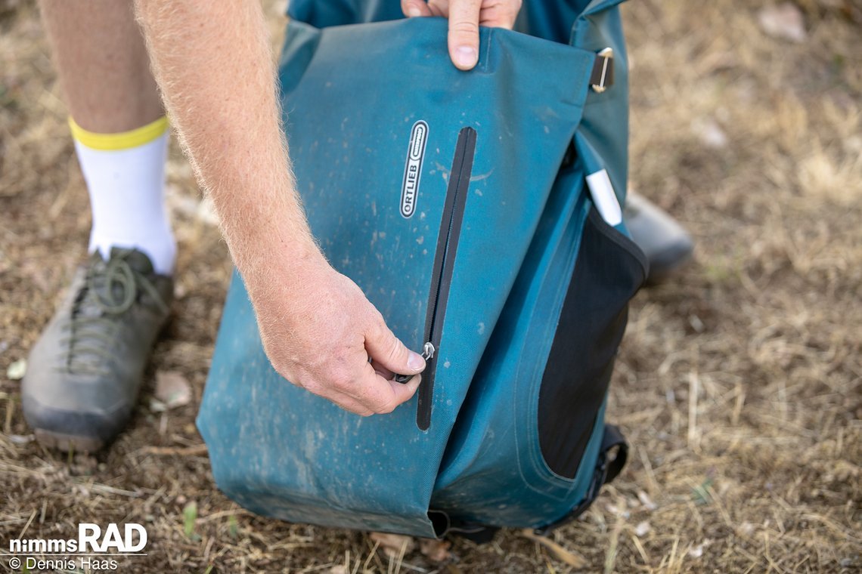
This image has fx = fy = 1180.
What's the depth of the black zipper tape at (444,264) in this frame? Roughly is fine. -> 875 mm
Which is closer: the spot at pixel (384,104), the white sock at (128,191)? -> the spot at pixel (384,104)
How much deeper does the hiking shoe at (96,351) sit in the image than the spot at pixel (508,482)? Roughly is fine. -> 166 mm
